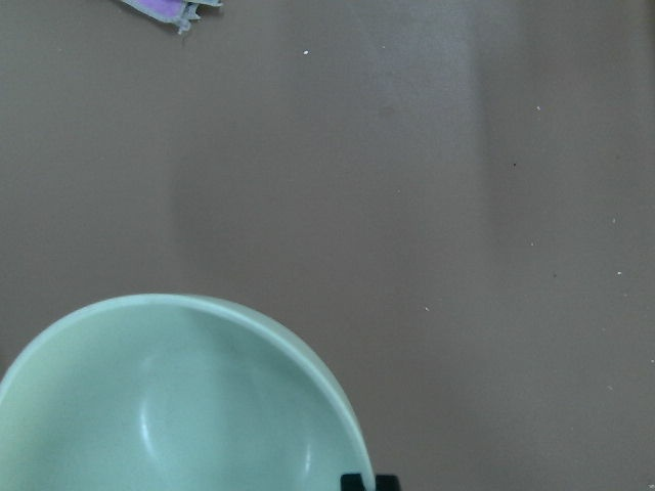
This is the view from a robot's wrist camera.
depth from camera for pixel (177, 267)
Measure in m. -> 0.393
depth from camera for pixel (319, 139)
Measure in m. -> 0.373
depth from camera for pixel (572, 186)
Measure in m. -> 0.339
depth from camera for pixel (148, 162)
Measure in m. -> 0.399
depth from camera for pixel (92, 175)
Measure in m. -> 0.408
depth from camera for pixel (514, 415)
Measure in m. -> 0.343
